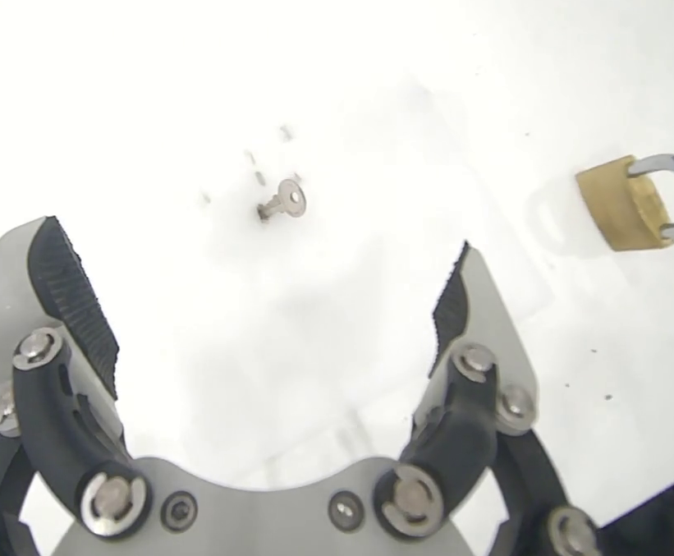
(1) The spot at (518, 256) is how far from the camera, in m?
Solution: 0.22
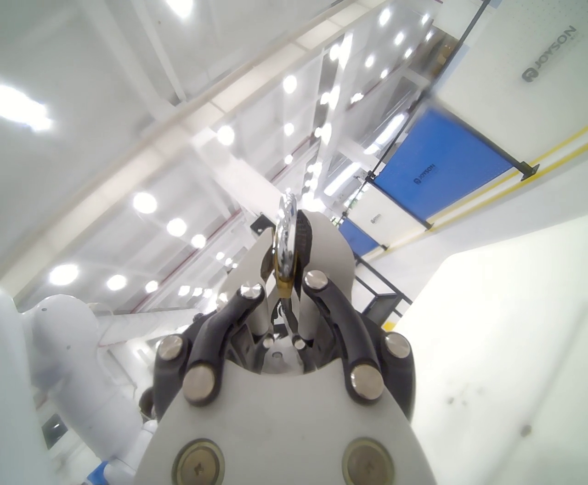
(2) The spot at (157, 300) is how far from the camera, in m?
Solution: 4.82
